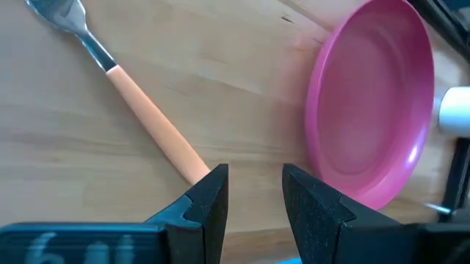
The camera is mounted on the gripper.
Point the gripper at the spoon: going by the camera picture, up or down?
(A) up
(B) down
A
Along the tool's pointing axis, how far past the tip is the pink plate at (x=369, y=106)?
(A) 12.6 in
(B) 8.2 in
B
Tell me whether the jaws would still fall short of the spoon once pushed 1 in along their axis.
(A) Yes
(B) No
A
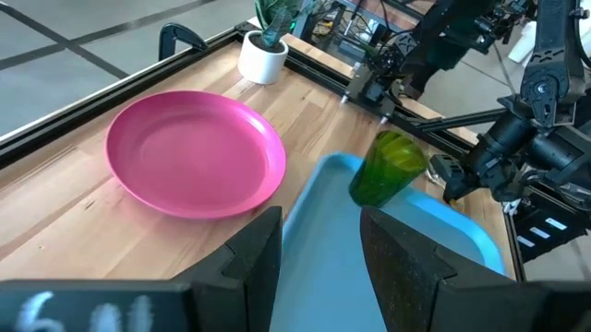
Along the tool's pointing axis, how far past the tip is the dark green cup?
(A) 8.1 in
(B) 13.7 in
B
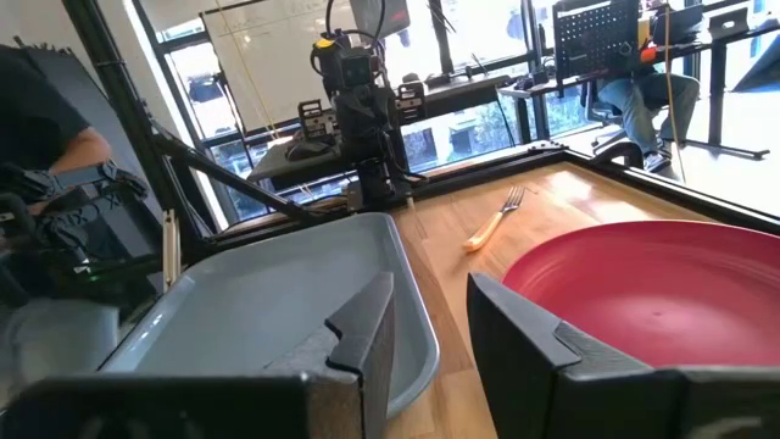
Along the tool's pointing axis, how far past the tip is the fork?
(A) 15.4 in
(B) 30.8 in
A
